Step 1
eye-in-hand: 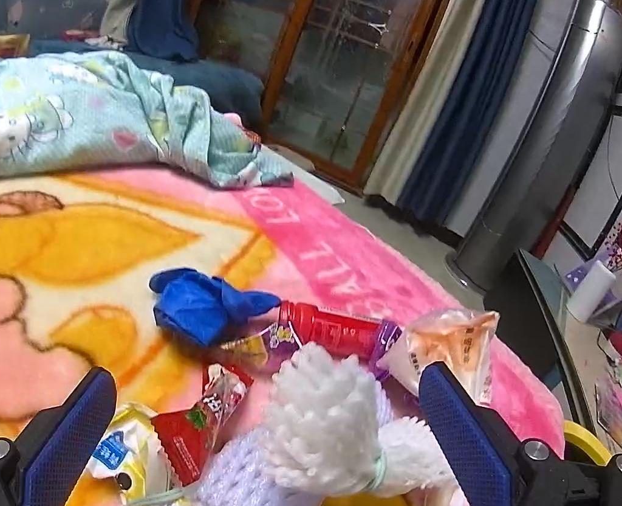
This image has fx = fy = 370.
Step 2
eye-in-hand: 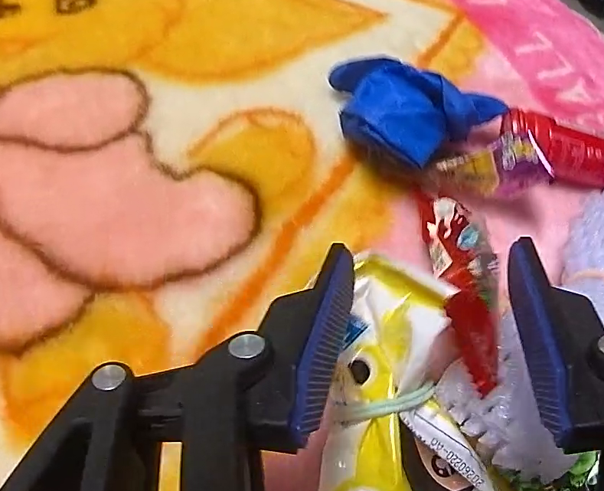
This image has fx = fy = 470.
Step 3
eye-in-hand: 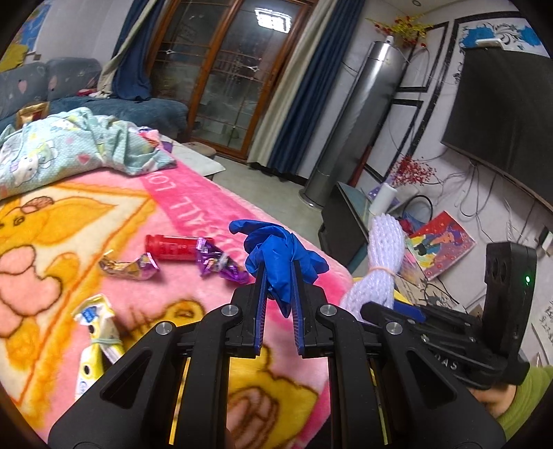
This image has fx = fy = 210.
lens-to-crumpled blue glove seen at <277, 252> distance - 121 millimeters
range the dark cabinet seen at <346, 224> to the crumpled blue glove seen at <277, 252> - 1105 millimeters
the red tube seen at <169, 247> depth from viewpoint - 242 millimeters
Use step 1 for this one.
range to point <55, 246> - 246 millimeters
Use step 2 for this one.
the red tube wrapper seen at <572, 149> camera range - 210 millimeters
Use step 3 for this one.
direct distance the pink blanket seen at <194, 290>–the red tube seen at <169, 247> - 62 millimeters
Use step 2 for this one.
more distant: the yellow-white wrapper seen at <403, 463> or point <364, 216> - point <364, 216>
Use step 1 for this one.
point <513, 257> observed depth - 1357 millimeters
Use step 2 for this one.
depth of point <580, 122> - 264 millimeters
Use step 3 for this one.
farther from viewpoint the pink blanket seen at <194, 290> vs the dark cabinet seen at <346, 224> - the dark cabinet
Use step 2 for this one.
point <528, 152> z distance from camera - 189 millimeters
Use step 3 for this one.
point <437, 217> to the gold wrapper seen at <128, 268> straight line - 1246 millimeters
